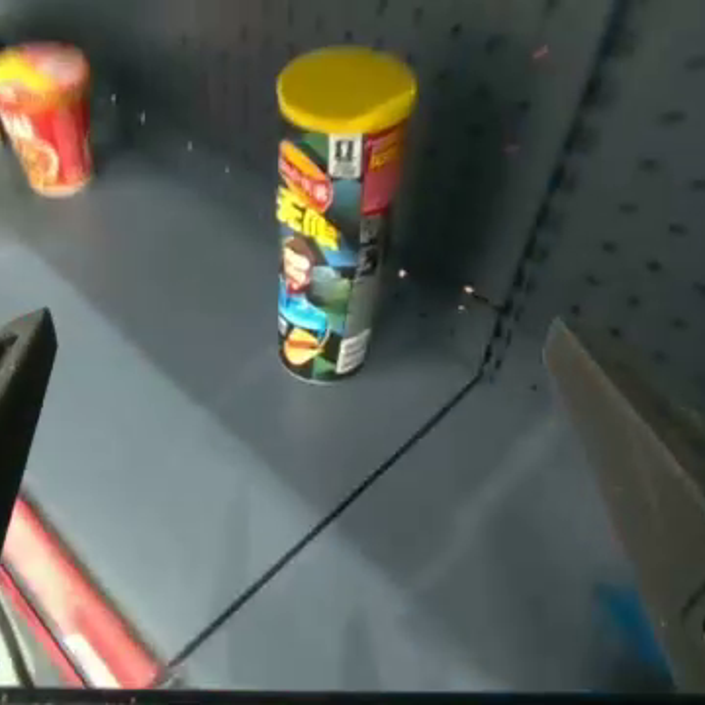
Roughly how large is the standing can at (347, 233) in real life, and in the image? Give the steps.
Real size: about 21.5 cm
Opposite edges: (347, 46), (347, 376)
Apparent size = 376 - 46 = 330 px
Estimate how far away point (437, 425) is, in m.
0.449
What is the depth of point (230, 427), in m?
0.440
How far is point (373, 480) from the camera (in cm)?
41.9
